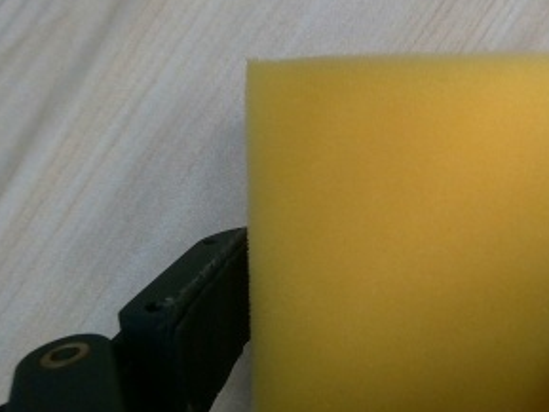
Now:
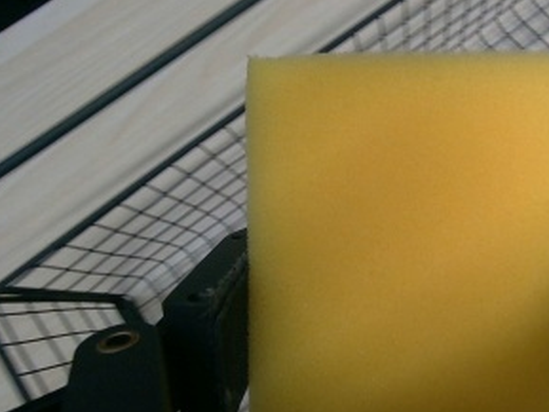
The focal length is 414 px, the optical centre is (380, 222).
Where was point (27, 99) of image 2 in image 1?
out of view
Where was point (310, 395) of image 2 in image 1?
moved
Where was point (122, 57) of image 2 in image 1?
out of view
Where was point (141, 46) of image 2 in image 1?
out of view
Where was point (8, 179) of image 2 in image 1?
out of view
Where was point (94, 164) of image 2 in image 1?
out of view
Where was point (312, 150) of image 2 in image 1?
moved
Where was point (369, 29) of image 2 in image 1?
out of view
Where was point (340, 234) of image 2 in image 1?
moved
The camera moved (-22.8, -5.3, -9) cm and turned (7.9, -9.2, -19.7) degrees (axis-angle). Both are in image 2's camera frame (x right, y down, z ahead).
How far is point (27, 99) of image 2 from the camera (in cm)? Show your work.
In image 1: out of view, so can't triangulate
Depth ≈ 26.1 cm
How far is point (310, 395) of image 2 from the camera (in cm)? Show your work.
In image 1: it moved, so can't triangulate
Depth ≈ 7.4 cm
